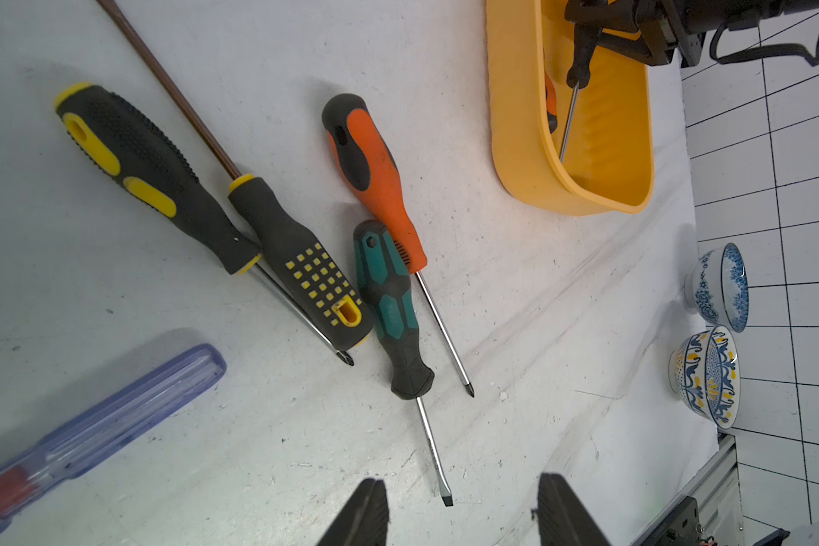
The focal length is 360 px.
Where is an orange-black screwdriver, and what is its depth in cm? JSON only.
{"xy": [363, 156], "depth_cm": 19.4}
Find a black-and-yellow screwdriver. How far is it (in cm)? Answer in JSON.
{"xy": [115, 134], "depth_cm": 13.3}
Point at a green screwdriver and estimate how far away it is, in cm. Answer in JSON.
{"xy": [384, 278], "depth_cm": 19.5}
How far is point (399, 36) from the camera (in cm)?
24.8
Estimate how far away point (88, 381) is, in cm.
14.3
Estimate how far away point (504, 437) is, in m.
0.282
